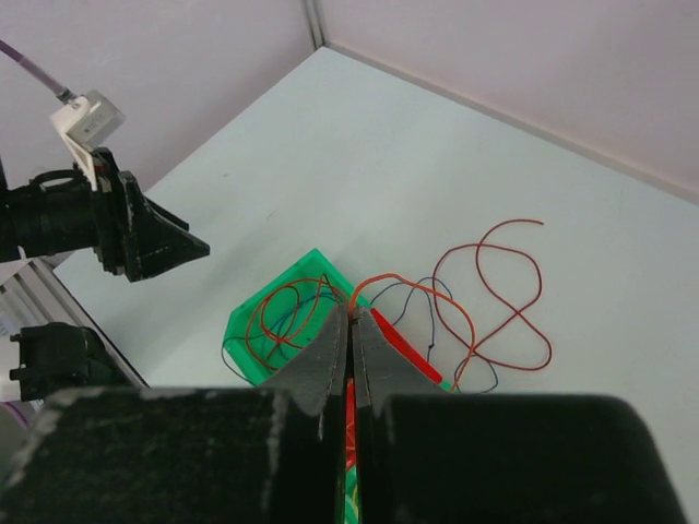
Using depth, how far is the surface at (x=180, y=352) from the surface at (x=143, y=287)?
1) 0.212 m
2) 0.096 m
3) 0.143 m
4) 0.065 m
3) 0.143 m
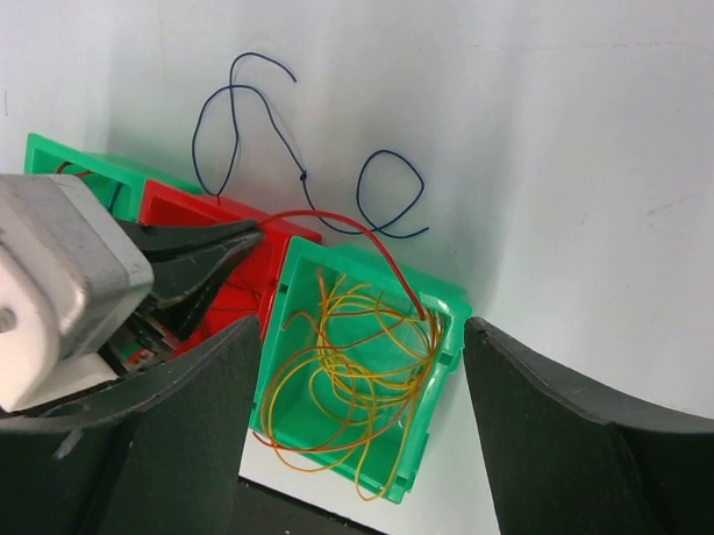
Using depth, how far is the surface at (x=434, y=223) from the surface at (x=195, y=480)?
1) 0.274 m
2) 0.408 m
1) 0.274 m
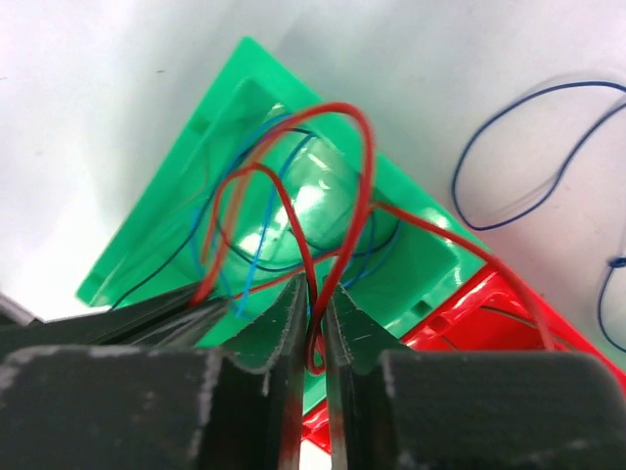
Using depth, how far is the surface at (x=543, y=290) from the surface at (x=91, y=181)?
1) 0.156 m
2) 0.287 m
2) 0.287 m
